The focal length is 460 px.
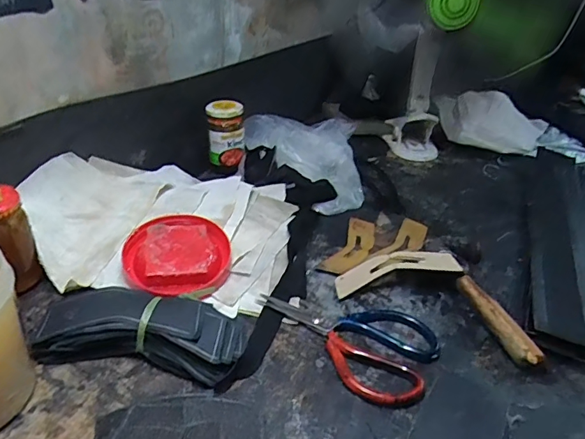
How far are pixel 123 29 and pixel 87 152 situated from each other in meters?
0.172

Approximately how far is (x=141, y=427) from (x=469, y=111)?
0.807 metres

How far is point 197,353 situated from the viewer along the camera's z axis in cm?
42.9

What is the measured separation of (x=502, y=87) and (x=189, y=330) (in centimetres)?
83.5

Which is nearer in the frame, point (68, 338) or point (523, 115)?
point (68, 338)

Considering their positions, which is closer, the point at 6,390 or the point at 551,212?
the point at 6,390

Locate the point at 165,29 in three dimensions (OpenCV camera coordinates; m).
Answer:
(-0.183, -0.274, 0.670)

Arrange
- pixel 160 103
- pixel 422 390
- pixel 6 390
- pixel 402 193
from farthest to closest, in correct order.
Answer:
pixel 402 193
pixel 160 103
pixel 422 390
pixel 6 390

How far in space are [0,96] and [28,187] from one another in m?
0.114

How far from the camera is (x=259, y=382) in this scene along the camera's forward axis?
0.433 metres

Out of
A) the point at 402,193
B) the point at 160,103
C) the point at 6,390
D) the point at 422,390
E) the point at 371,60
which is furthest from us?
the point at 371,60

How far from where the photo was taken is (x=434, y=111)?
0.870m

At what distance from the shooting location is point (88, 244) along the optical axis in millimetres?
571

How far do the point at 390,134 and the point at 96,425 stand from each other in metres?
0.732

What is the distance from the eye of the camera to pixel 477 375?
0.450 metres

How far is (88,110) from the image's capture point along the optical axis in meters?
0.614

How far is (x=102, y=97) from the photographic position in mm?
620

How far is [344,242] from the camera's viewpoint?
627mm

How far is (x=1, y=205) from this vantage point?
0.471 meters

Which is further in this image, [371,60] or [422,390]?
[371,60]

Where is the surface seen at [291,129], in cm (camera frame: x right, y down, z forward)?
(-0.1, -15.8, 81.9)

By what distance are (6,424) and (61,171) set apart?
332 mm

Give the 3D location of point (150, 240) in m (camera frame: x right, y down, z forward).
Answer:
(-0.167, 0.024, 0.544)
